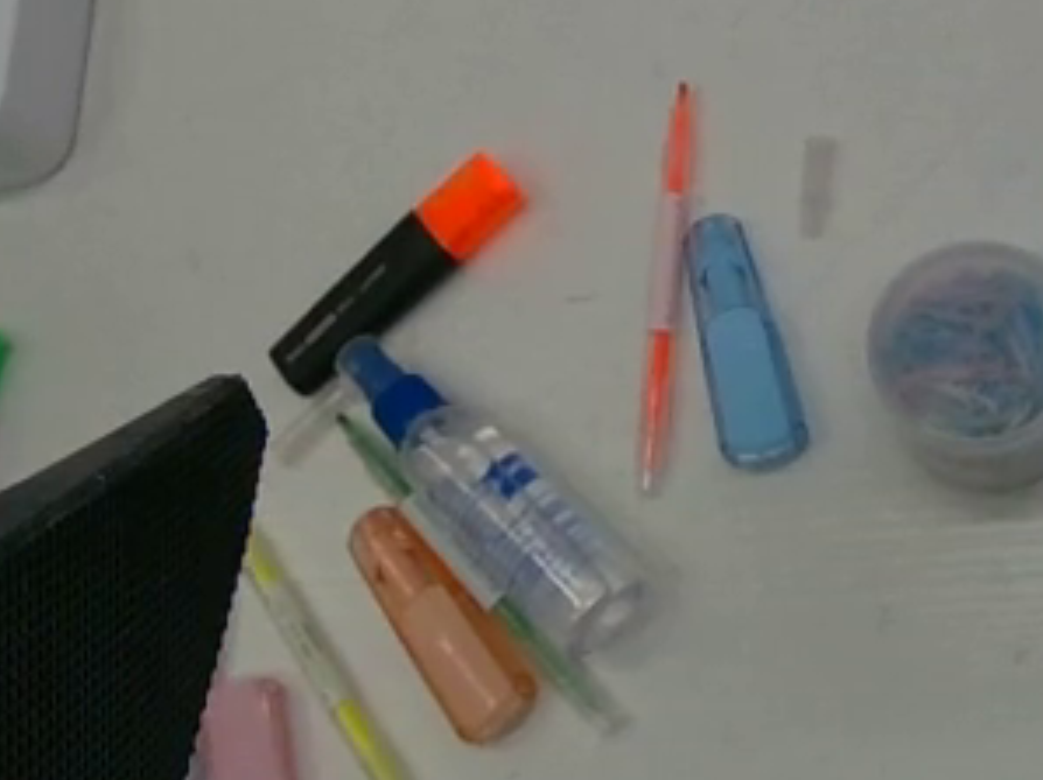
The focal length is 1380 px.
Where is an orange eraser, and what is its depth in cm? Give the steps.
Location: (442, 627)
Endpoints: (372, 511), (513, 733)
Size in pixels = √((513 − 372)² + (733 − 511)²) = 263 px
Physical size ≈ 8.6 cm
Distance = focal length × physical size ÷ size in pixels = 1380 × 8.6 ÷ 263 = 45.1 cm
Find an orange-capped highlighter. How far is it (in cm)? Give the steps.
Location: (397, 267)
Endpoints: (285, 383), (509, 172)
Size in pixels = √((509 − 285)² + (383 − 172)²) = 308 px
Physical size ≈ 10.7 cm
Distance = focal length × physical size ÷ size in pixels = 1380 × 10.7 ÷ 308 = 47.9 cm
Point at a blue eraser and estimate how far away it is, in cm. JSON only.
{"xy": [743, 348], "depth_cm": 43.3}
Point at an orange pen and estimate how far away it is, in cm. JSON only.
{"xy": [670, 246], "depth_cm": 46.6}
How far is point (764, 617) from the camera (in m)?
0.411
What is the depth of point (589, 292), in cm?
47.1
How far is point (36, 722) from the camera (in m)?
0.098
